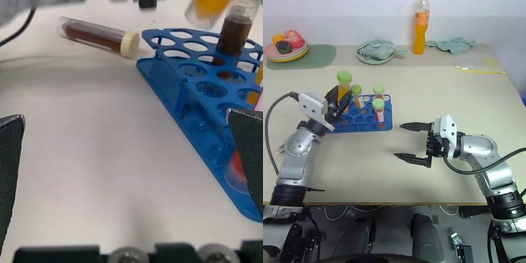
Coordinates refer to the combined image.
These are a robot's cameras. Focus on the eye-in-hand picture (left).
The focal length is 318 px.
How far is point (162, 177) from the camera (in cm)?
24.9
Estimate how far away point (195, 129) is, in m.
0.283
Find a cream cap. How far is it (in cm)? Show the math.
Pixel: (129, 45)
Edges: (130, 31), (130, 58)
Span in the image = 58 - 31 = 27 px
Real span ≈ 3.2 cm
Depth = focal length · real span / span in the image = 318 · 3.2 / 27 = 37.7 cm
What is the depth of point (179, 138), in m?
0.287
